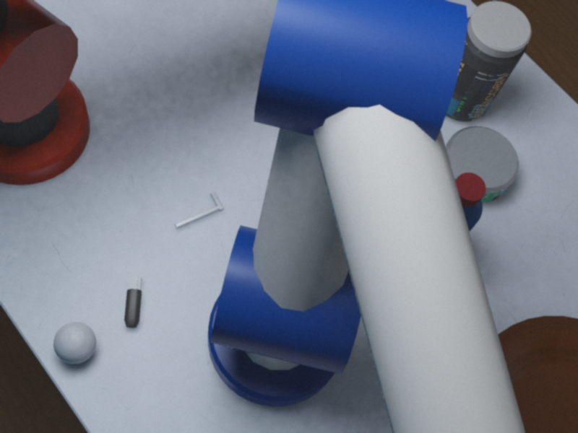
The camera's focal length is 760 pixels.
Prompt: The plug at x=133, y=302 from the jar at x=488, y=58, distance? Report lengths in cm. Just the number.
Response: 44.3

Prompt: Depth to the hex key at x=204, y=213, please. Report lengths in cm. Just the number.
Response: 81.3

Prompt: What is the direct line distance between the ball at x=74, y=343 and the hex key at x=204, y=213? Report lengths in cm. Just the number.
Response: 19.4

Prompt: From where this photo was taken, how far away is the plug at x=133, y=302? Report lengths in cm. Just the number.
Response: 75.6

Prompt: Pixel x=241, y=65 further away than the ball at x=74, y=343? Return a boolean.
Response: true

